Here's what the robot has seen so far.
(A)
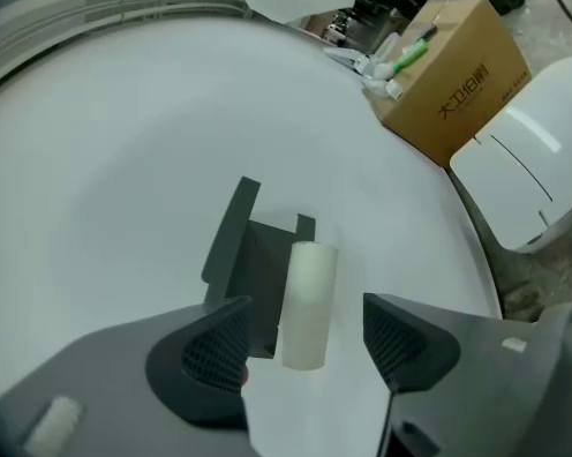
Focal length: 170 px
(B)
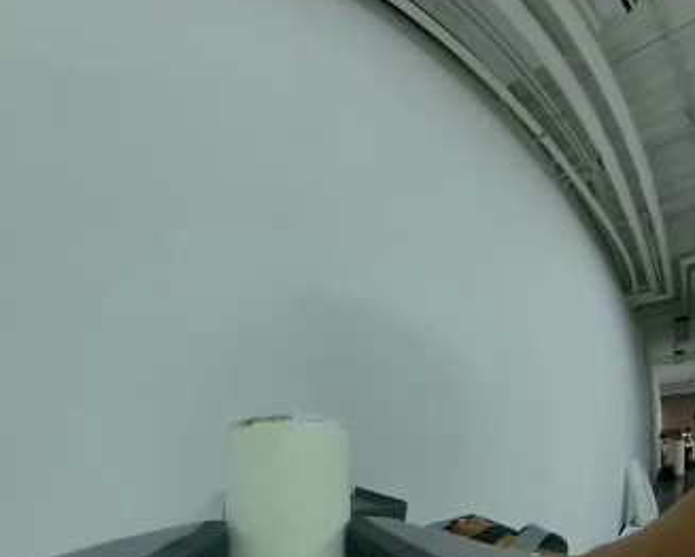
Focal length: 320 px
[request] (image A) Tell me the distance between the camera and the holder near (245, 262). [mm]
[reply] 213
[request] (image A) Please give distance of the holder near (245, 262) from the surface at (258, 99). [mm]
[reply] 435
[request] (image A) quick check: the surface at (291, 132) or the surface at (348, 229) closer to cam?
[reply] surface at (348, 229)
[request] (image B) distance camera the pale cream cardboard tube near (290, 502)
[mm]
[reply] 88
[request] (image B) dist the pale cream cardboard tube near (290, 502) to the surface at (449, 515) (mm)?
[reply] 494
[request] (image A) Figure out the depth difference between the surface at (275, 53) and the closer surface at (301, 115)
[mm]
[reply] 284
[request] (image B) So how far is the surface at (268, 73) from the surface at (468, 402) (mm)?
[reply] 653
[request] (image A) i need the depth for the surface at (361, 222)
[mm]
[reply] 308
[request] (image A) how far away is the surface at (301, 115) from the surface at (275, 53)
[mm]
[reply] 740
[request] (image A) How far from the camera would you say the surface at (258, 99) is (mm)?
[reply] 402
